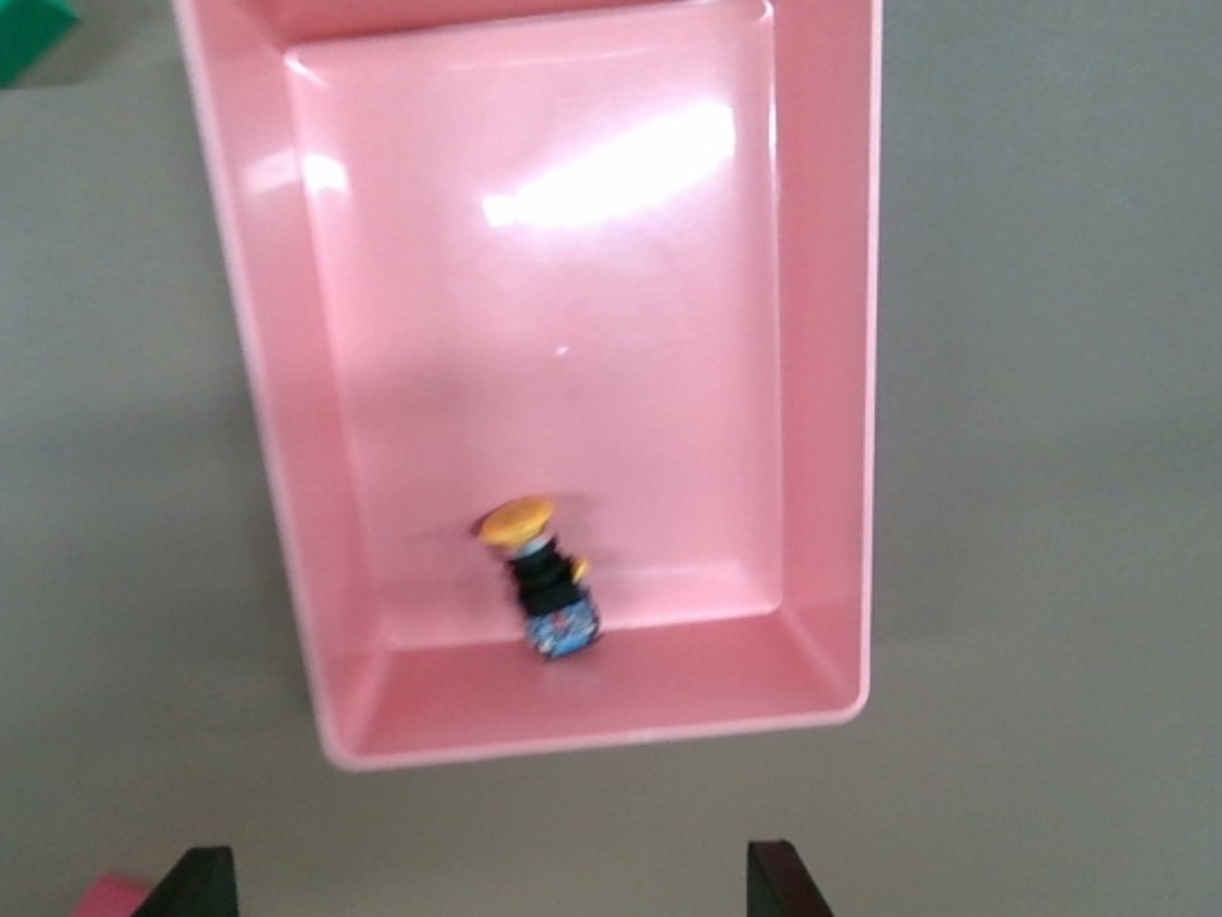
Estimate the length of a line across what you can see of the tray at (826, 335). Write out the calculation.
Actual size ≈ 24.3 cm
Opposite edges: (252, 385), (873, 385)
Size in the image = 873 − 252 = 621 px
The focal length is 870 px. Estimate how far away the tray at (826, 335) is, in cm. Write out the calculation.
Depth = focal length × actual size / size in the image = 870 × 24.3 / 621 = 34.0 cm
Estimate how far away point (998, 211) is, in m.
0.409
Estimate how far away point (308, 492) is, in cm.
37.9
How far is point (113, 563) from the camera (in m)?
0.456
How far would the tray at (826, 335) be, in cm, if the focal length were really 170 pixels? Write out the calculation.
Depth = focal length × actual size / size in the image = 170 × 24.3 / 621 = 6.7 cm
